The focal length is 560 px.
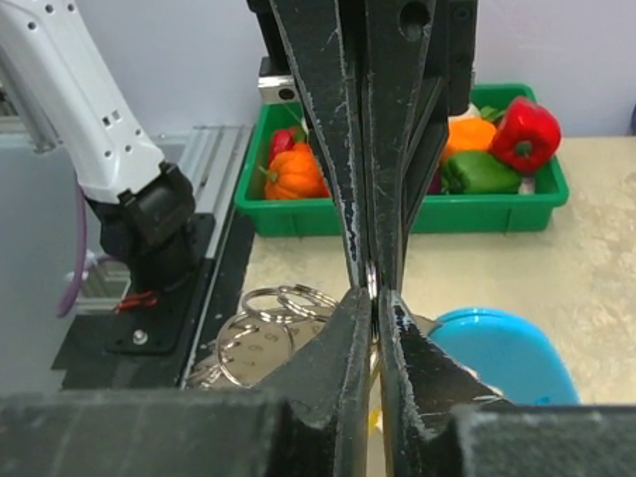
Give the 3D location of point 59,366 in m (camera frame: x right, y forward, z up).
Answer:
(-0.249, 0.564, -0.124)

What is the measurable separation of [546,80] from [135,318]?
1.989 feet

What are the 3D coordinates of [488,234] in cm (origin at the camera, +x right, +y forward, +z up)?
(20.0, 63.1, 0.5)

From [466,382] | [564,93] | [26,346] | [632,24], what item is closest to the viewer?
[466,382]

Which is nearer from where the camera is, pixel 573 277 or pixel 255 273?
pixel 573 277

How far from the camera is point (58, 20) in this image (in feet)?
1.413

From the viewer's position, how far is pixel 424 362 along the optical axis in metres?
0.092

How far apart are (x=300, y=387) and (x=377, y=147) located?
82mm

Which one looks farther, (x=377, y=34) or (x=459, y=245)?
(x=459, y=245)

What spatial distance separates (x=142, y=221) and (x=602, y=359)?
1.470ft

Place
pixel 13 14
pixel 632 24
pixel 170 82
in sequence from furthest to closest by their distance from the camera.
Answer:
1. pixel 170 82
2. pixel 632 24
3. pixel 13 14

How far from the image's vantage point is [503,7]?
67.8 cm

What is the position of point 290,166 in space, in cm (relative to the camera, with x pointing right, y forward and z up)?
(-3.0, 63.0, 8.1)

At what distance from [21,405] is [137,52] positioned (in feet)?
2.687

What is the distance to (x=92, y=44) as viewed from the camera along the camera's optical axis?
0.461 metres

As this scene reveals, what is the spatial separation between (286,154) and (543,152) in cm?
29.4

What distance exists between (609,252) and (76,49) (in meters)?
0.557

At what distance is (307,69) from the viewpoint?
0.481 ft

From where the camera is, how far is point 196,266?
63.2cm

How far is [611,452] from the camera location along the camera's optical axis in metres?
0.030

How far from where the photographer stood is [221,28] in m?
0.740

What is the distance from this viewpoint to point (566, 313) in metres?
0.541

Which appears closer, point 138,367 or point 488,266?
point 138,367
